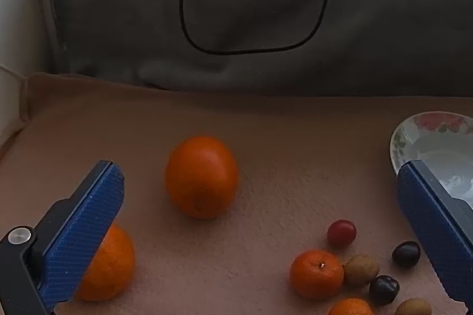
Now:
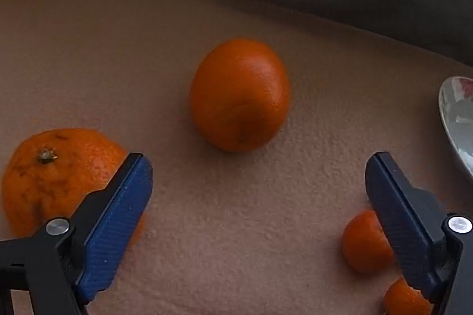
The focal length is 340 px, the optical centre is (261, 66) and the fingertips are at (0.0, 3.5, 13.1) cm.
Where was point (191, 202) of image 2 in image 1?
[173, 256]
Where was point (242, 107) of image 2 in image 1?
[193, 185]
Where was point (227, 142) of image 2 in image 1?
[192, 212]
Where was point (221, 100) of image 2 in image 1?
[179, 181]
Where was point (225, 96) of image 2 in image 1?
[181, 178]
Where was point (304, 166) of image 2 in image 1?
[262, 222]
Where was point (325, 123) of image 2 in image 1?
[283, 185]
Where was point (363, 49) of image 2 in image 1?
[322, 113]
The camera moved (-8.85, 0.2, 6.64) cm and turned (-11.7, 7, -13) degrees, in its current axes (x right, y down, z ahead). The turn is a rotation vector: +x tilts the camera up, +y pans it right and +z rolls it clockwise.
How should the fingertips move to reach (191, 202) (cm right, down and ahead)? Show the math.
In image 1: (173, 256)
Lens distortion: too large to triangulate
Depth ≈ 18.2 cm
Right of the camera ≈ -4.0 cm
Down from the camera ≈ 7.8 cm
From the fingertips = (right, down, depth) - fingertips = (-4.0, 7.8, 18.2) - (0.0, 3.5, 13.1) = (-4.0, 4.3, 5.1) cm
Between the fingers? no
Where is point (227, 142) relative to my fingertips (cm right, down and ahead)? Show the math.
In image 1: (192, 212)
Lens distortion: too large to triangulate
Depth ≈ 19.9 cm
Right of the camera ≈ -2.0 cm
Down from the camera ≈ 4.6 cm
From the fingertips = (right, down, depth) - fingertips = (-2.0, 4.6, 19.9) - (0.0, 3.5, 13.1) = (-2.0, 1.1, 6.8) cm
Between the fingers? no
